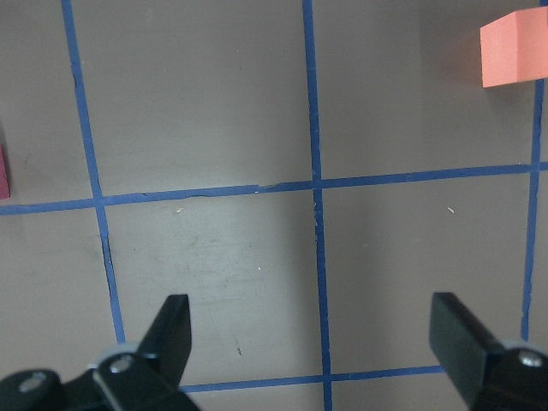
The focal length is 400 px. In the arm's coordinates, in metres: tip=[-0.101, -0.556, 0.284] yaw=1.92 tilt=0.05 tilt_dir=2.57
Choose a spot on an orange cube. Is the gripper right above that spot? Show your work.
Orange cube: at (515, 40)
Spot straight below the gripper: (288, 193)
Gap right in the image ≈ 0.206 m
Gap up in the image ≈ 0.144 m
Image right, in the arm's axes = (cos(yaw), sin(yaw)) = (cos(1.92), sin(1.92)) = (-0.342, 0.940)
Image up, in the arm's axes = (-sin(yaw), cos(yaw)) = (-0.940, -0.342)
Move = gap right * image right + gap up * image up = 0.206 * (-0.342, 0.940) + 0.144 * (-0.940, -0.342) = (-0.206, 0.144) m
New position = tip + move = (-0.101, -0.556) + (-0.206, 0.144) = (-0.307, -0.412) m
Distance to move = sqrt((-0.206)^2 + 0.144^2) = 0.251 m
Lined up (within 0.02 m)? 0.251 >= 0.02, so no
